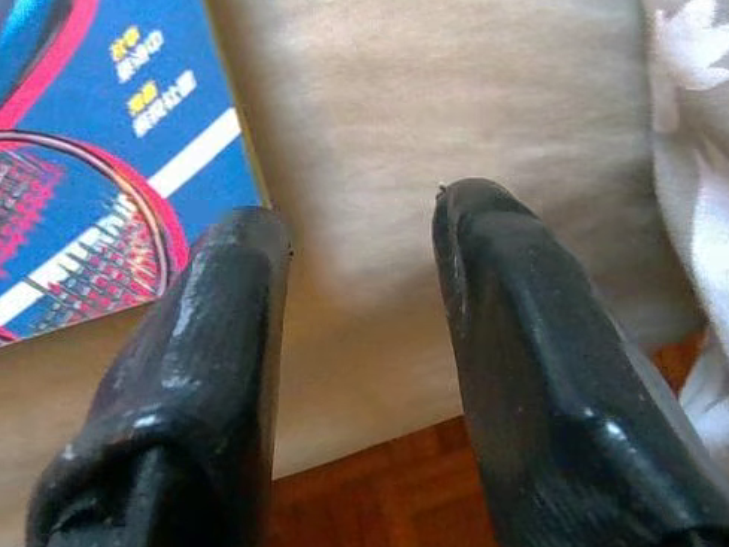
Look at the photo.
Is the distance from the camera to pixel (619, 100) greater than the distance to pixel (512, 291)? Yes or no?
yes
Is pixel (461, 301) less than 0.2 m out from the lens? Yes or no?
yes
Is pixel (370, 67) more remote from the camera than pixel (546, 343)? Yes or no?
yes
